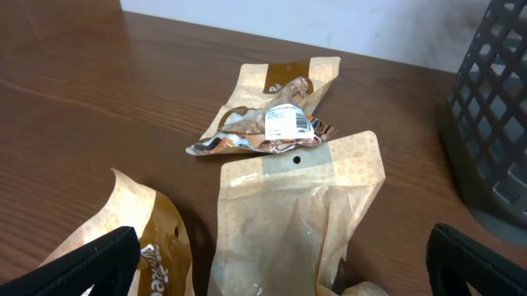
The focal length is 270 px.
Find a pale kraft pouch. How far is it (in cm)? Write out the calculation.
Pixel: (293, 205)
Edge pixels: (217, 213), (364, 213)
Size in the image = 364 − 217 = 147 px
True size ≈ 12.4 cm
Depth = focal length × true size ÷ size in the image = 270 × 12.4 ÷ 147 = 22.8 cm
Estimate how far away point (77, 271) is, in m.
0.063
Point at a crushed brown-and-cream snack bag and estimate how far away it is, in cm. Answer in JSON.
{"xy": [264, 122], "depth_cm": 28.5}
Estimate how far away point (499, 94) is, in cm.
23.7
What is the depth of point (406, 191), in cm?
28.4
